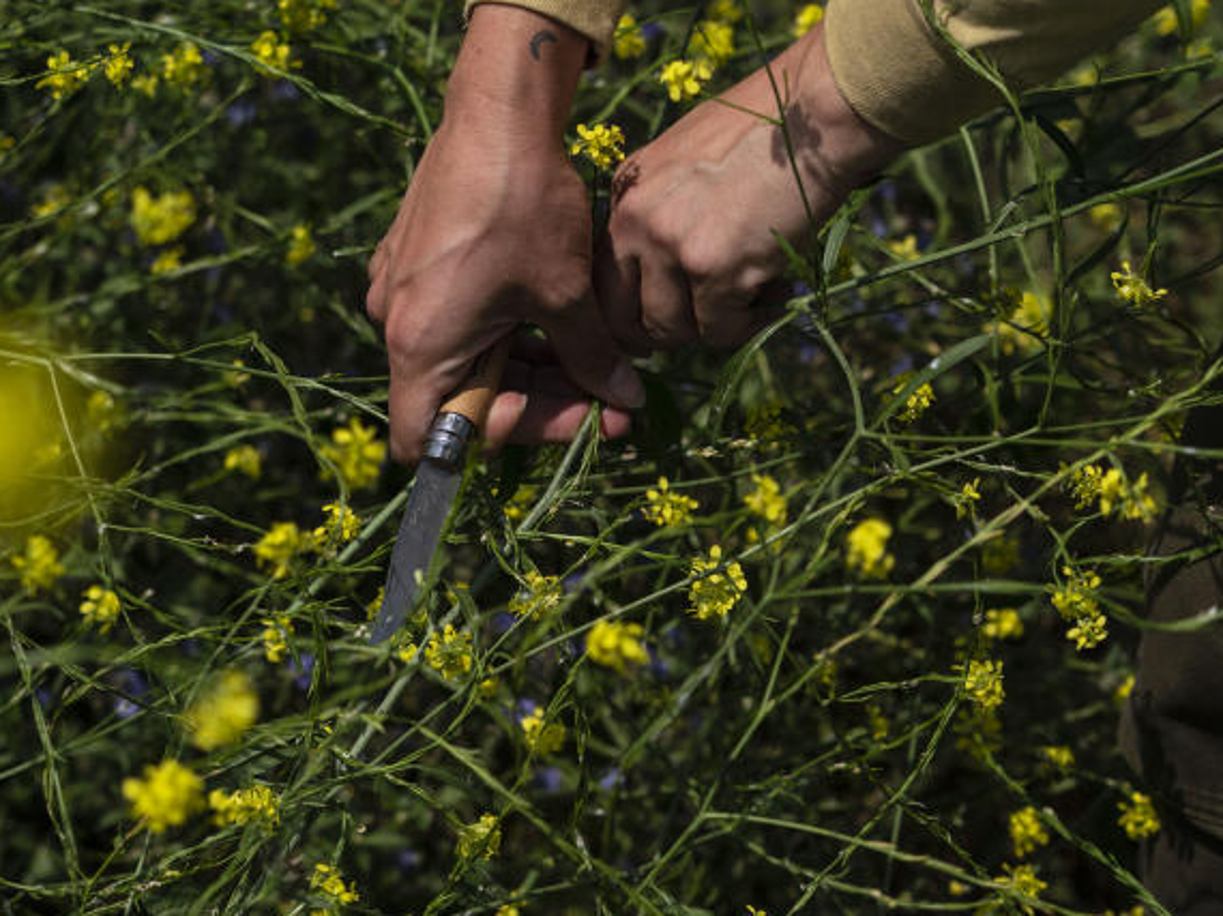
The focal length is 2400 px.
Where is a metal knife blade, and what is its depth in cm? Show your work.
Location: (415, 543)
Opposite edges: (380, 644), (443, 466)
Apparent span = sqrt((443 - 380)**2 + (644 - 466)**2) = 189 px
Actual span ~ 8.3 cm
Distance = focal length * actual span / apparent span = 2400 * 8.3 / 189 = 105.4 cm
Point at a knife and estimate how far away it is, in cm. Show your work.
Location: (436, 488)
Opposite edges: (376, 644), (509, 335)
Apparent span = sqrt((509 - 376)**2 + (644 - 335)**2) = 336 px
Actual span ~ 14.8 cm
Distance = focal length * actual span / apparent span = 2400 * 14.8 / 336 = 105.7 cm
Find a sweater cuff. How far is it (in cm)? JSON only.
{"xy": [900, 54], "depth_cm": 99.1}
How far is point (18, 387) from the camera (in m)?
1.231
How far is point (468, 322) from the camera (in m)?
1.032
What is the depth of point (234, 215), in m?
1.442
